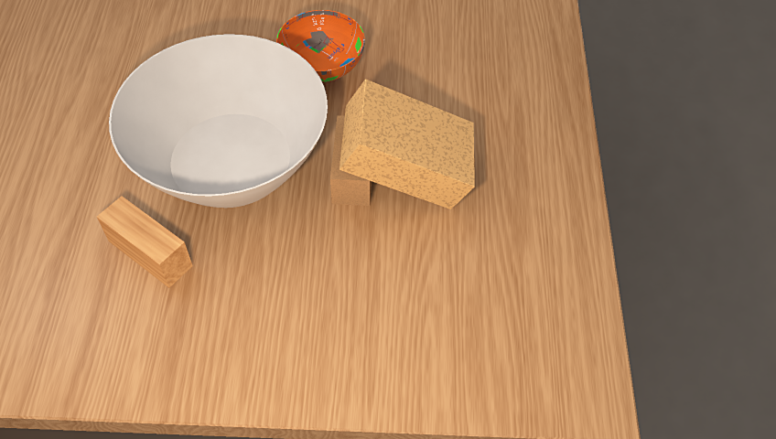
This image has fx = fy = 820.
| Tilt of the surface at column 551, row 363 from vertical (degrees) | 90° |
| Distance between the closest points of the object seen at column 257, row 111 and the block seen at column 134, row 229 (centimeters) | 3 cm |
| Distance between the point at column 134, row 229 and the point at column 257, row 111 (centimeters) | 22 cm |
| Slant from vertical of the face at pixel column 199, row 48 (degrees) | 22° |
